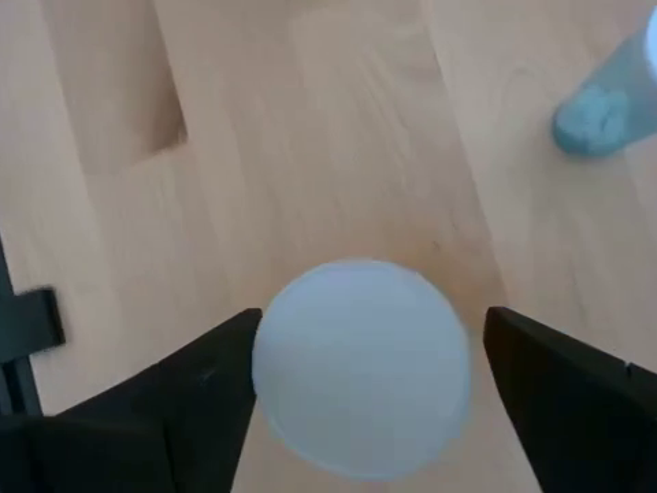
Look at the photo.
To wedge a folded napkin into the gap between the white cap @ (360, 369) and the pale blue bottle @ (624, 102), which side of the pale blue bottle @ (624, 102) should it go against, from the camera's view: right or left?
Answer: left
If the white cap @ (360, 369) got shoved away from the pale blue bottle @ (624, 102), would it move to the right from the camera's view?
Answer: no
